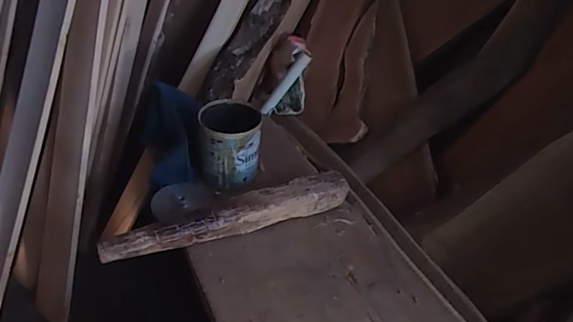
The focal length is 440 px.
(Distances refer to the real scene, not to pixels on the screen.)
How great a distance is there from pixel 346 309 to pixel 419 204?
26.6 cm

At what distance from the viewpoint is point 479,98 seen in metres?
0.79

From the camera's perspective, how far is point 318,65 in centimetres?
104.0

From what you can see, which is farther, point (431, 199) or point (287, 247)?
point (431, 199)

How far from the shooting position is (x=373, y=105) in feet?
2.99

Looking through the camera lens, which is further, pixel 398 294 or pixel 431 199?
pixel 431 199

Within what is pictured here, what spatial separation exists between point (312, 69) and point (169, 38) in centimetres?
32.4

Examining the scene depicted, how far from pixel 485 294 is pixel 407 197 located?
0.19 meters

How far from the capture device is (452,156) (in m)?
0.77

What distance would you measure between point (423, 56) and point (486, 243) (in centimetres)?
38.3

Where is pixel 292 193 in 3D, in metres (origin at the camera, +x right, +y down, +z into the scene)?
(0.007, 0.049, 0.666)

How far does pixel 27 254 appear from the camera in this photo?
79.4 cm

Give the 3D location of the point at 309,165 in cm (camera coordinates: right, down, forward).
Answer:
(3.8, 0.9, 80.0)

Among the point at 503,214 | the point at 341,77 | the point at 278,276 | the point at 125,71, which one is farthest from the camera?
the point at 341,77

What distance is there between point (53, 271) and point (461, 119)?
782 millimetres

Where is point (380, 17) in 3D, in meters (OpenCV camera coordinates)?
(0.193, -0.298, 0.984)

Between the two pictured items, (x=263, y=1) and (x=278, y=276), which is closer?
(x=278, y=276)

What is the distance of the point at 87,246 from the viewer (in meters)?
0.94

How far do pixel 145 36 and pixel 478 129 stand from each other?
65.1 cm

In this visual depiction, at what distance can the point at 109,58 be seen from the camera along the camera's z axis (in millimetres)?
847

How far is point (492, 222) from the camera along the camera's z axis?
70.1 cm

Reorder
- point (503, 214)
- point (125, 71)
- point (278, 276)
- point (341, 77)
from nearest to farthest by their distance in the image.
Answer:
point (278, 276) < point (503, 214) < point (125, 71) < point (341, 77)

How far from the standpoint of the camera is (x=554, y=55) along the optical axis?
0.72 m
